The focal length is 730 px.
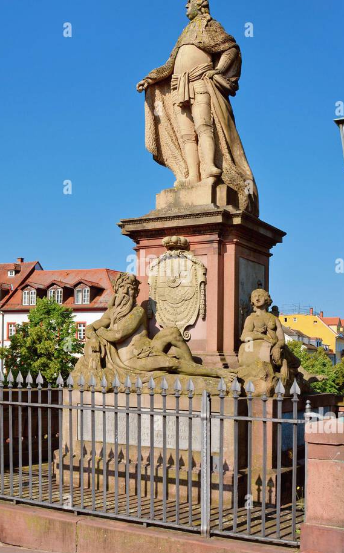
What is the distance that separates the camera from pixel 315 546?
6.07 metres

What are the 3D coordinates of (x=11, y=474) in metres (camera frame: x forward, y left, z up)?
(7.84, 1.73, -2.14)

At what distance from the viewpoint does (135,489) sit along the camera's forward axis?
859 centimetres

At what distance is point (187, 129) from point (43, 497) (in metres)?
5.66

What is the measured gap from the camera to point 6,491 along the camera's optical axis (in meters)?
8.44

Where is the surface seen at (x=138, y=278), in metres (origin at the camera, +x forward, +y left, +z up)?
(10.54, 0.49, -0.02)

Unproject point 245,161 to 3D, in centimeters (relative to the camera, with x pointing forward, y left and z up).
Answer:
(1100, -110, 170)

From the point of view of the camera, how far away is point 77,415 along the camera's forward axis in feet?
29.0

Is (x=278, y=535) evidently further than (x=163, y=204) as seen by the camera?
No

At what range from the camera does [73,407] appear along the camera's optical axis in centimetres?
743

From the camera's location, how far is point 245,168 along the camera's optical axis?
1095 cm

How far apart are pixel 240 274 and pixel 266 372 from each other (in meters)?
1.86

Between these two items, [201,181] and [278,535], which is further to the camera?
[201,181]

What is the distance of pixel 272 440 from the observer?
8.24 m

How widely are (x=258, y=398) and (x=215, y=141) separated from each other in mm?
4779

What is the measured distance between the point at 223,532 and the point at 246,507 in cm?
44

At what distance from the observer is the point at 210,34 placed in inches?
427

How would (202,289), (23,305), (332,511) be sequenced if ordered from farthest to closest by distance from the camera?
(23,305) > (202,289) > (332,511)

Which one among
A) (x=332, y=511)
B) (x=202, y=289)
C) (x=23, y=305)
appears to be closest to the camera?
(x=332, y=511)

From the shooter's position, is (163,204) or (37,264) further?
(37,264)

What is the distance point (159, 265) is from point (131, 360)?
1.53 metres

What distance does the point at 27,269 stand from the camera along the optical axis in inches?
2621

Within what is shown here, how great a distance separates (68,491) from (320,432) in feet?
11.7
